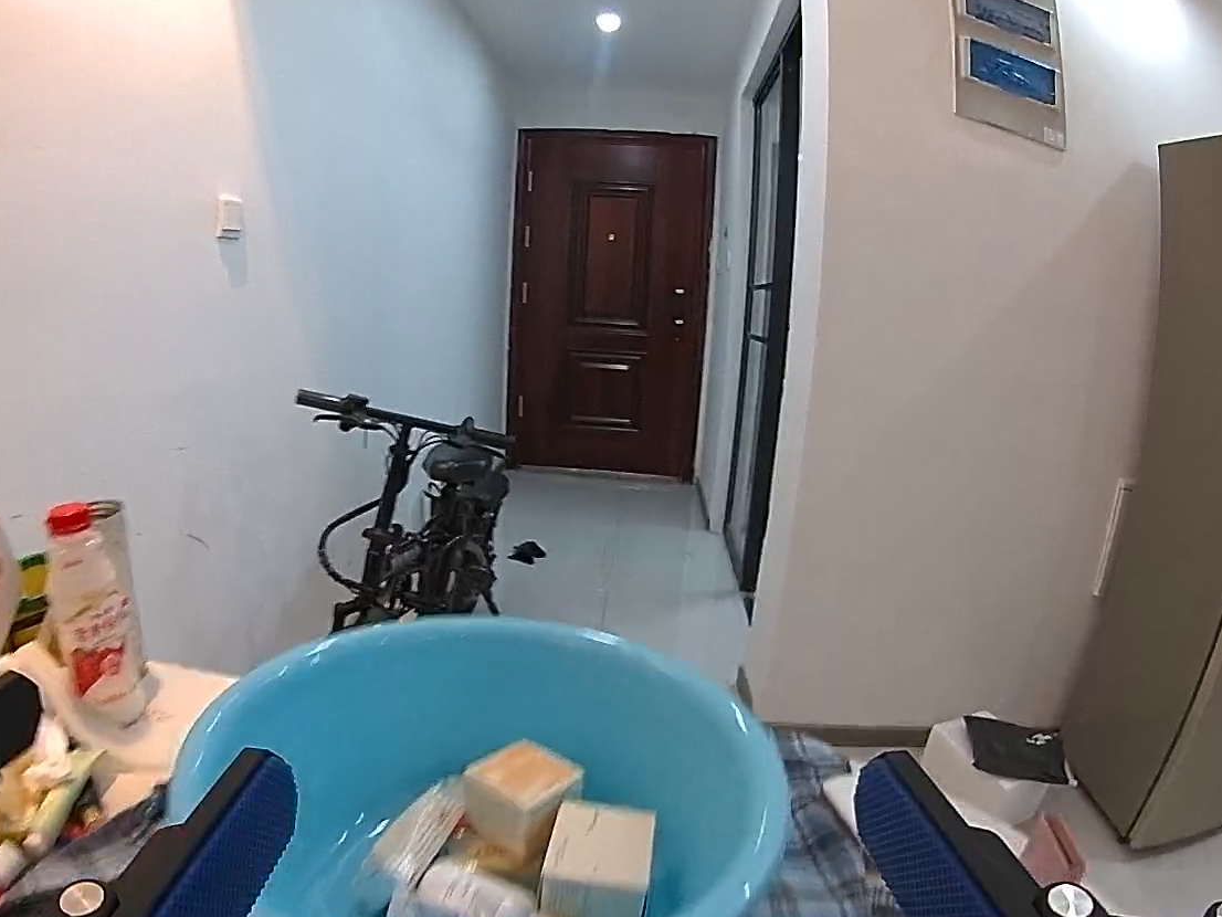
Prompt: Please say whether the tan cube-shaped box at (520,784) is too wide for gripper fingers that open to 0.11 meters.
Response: No

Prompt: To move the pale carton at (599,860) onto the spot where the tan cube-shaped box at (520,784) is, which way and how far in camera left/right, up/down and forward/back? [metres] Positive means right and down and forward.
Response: (-0.043, -0.028, 0.042)

